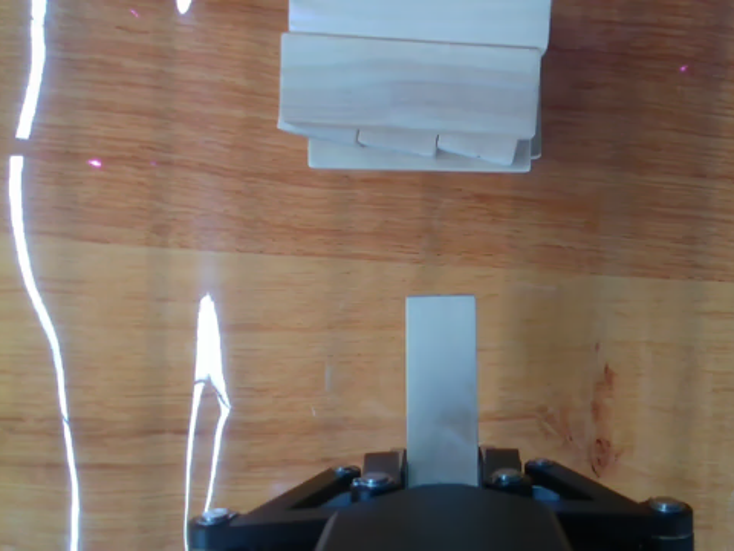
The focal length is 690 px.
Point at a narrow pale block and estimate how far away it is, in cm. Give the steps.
Position in the image: (363, 83)
Endpoints: (282, 77), (537, 94)
Size in pixels = √((537 - 282)² + (94 - 77)²) = 256 px
True size ≈ 7.5 cm
Depth = focal length · true size / size in pixels = 690 · 7.5 / 256 = 20.2 cm
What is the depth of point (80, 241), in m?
0.30
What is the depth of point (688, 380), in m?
0.31
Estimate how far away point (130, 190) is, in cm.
30.4
